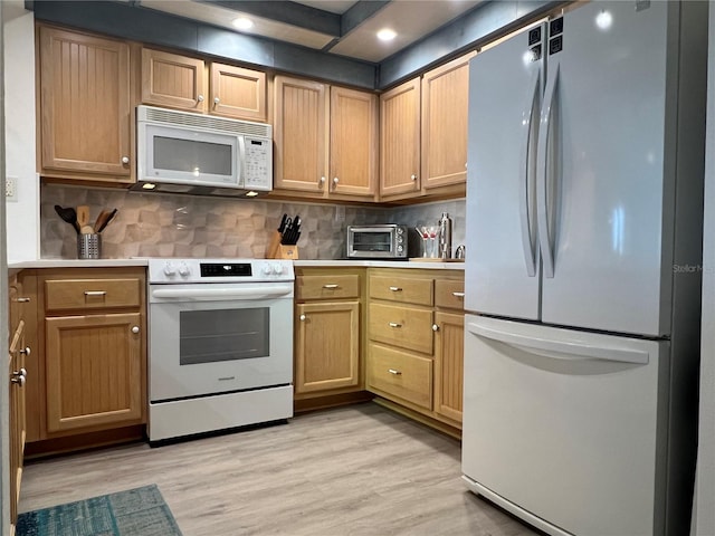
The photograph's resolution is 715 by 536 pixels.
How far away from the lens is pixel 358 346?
329 cm

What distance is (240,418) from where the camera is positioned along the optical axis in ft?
9.33

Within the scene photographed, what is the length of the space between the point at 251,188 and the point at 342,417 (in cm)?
154

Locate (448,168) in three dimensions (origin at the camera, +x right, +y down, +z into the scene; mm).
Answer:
(555, -609, 3057)

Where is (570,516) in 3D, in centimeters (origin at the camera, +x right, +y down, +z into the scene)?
(70, 82, 166)

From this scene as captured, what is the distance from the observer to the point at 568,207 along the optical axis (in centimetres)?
166

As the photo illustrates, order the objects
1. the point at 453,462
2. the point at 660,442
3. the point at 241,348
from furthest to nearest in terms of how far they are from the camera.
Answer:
the point at 241,348
the point at 453,462
the point at 660,442

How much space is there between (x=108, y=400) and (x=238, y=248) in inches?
51.1

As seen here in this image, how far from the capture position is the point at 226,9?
9.17 ft

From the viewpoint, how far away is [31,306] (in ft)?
7.68

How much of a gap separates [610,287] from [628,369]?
248 mm

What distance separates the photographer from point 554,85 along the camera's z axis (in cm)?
171

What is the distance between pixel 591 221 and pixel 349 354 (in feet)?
6.47

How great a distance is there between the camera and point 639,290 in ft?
4.82

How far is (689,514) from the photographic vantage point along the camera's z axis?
4.84 feet

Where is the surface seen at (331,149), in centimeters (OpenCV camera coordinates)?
(-18, -84, 353)

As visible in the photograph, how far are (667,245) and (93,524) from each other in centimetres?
215

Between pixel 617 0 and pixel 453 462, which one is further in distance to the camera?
pixel 453 462

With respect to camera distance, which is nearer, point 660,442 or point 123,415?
point 660,442

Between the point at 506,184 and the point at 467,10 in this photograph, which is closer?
the point at 506,184

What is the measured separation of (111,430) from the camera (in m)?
2.65

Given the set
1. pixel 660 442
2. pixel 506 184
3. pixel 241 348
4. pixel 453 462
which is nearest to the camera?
pixel 660 442

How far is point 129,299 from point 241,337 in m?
0.64
